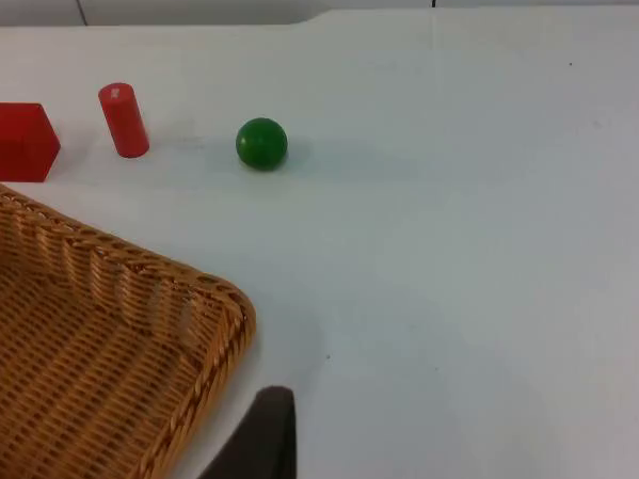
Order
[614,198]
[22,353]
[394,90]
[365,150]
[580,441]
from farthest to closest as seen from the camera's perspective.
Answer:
[394,90], [365,150], [614,198], [22,353], [580,441]

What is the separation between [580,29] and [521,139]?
0.198m

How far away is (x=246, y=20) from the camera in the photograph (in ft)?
2.498

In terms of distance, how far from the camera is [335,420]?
1.324 ft

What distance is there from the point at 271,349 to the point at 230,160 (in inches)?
7.96

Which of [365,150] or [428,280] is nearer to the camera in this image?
[428,280]

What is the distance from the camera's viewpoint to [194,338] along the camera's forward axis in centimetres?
42.6

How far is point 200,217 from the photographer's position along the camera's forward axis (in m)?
0.529

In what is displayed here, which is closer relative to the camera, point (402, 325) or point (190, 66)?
point (402, 325)

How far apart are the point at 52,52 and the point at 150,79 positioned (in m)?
0.125

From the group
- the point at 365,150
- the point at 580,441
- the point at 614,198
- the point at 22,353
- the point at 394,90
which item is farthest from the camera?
the point at 394,90

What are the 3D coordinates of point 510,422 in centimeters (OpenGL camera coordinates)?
(11.7, -11.3, -39.8)

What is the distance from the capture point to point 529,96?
61.8cm

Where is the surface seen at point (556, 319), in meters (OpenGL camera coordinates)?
(0.163, -0.055, -0.448)

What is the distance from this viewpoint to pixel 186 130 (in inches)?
23.79

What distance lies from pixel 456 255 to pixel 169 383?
227 millimetres

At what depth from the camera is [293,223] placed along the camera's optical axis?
520 millimetres

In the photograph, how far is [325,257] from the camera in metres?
0.494

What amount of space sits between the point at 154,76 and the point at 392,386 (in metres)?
0.417

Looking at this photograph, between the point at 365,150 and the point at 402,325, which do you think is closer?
the point at 402,325

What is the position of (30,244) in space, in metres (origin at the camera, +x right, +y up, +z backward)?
(-0.204, -0.004, -0.464)

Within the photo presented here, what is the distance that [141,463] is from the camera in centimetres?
33.1
